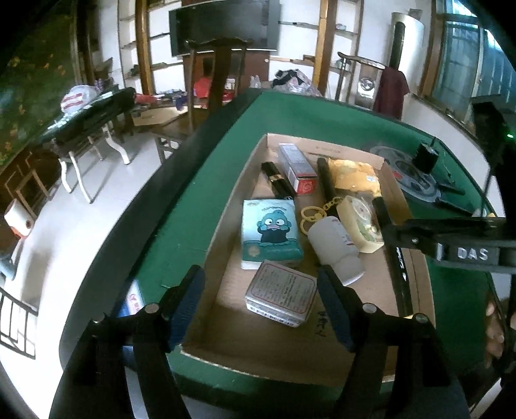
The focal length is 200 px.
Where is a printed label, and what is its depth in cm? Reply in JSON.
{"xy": [280, 295], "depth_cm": 13.3}
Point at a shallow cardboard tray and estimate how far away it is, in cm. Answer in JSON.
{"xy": [226, 326], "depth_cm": 14.6}
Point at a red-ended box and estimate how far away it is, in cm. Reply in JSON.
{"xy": [298, 169], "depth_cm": 24.5}
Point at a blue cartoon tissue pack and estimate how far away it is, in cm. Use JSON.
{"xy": [271, 234], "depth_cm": 18.4}
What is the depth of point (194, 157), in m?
0.306
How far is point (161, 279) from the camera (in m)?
0.173
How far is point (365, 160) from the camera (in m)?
0.279
